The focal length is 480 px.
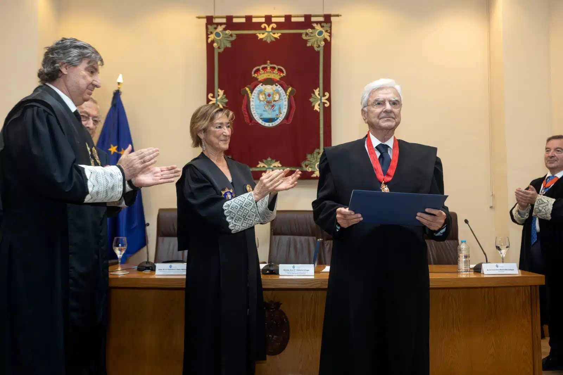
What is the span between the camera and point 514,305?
8.89ft

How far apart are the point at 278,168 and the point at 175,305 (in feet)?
7.52

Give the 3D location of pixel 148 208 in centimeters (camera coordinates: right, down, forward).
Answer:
(-134, 21, 483)

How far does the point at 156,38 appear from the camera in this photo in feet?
16.1

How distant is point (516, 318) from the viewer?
2699 mm

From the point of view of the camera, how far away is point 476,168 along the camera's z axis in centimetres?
480

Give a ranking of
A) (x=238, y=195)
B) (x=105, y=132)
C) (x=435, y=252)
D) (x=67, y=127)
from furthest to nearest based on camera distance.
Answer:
1. (x=105, y=132)
2. (x=435, y=252)
3. (x=238, y=195)
4. (x=67, y=127)

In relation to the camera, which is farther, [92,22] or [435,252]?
[92,22]

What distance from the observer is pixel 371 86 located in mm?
2123

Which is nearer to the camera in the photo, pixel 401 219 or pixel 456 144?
pixel 401 219

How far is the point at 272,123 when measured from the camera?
4.77 metres

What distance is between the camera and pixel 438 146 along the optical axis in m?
4.83

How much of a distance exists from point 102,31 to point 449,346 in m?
4.35

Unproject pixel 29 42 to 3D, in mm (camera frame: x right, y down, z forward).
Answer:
(-2336, -1346, 4434)

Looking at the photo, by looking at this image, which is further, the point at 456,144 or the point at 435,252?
the point at 456,144

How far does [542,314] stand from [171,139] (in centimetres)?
370

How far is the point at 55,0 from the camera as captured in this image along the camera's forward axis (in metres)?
4.83

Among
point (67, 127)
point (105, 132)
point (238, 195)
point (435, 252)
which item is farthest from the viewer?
point (105, 132)

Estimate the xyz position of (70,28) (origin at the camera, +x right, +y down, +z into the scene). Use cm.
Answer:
(-217, -163, 492)

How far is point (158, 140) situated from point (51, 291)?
336cm

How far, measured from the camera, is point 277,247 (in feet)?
13.1

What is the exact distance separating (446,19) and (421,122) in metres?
1.10

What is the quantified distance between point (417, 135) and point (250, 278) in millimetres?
3045
